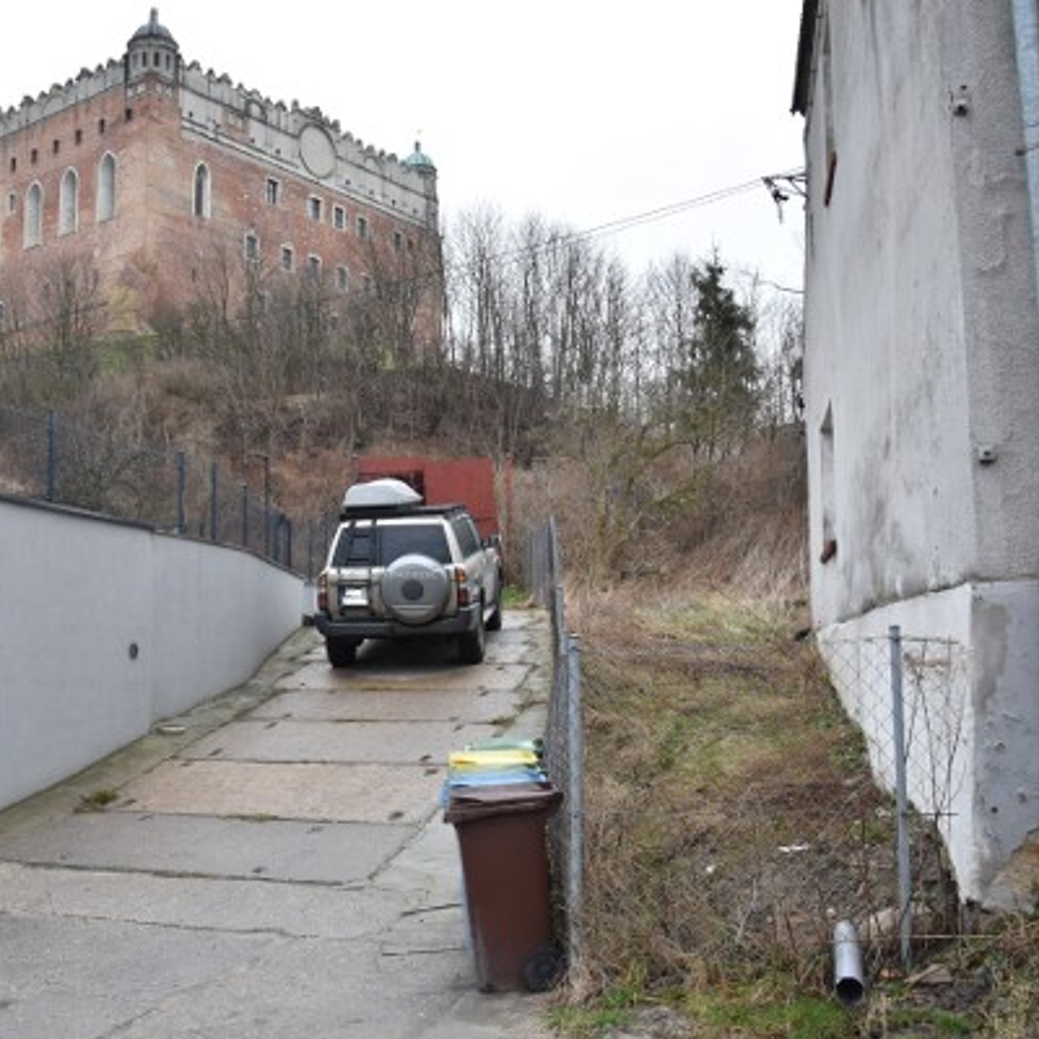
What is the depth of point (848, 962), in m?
4.520
